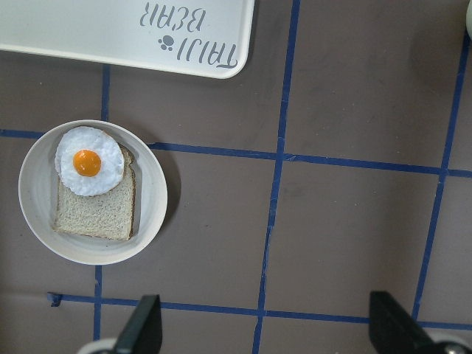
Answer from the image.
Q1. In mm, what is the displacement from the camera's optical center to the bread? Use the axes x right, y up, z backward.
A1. (-183, -53, -471)

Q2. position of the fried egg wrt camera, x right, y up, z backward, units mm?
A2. (-192, 20, -446)

